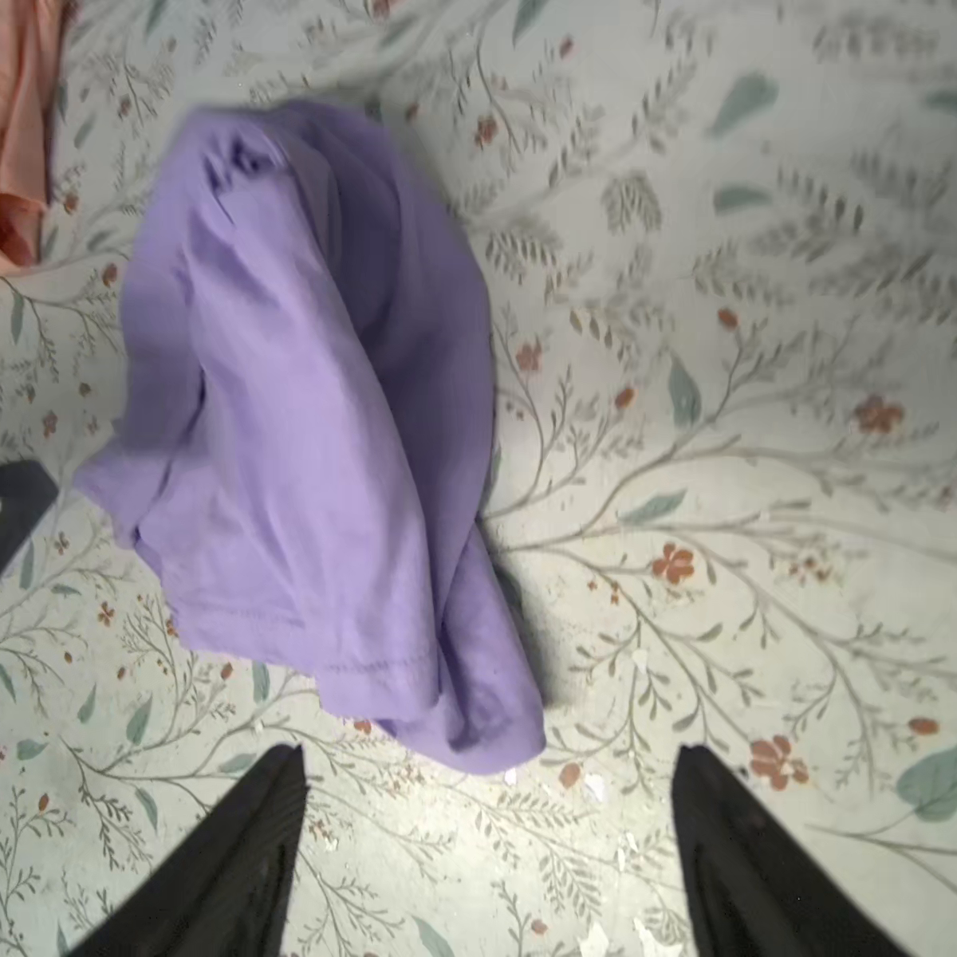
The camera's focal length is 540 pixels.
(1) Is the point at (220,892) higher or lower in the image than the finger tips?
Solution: lower
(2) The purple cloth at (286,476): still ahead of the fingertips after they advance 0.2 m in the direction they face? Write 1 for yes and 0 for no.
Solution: 0
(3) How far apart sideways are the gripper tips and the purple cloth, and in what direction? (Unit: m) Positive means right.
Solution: -0.076
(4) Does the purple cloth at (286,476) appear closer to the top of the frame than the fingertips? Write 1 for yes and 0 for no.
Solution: 1
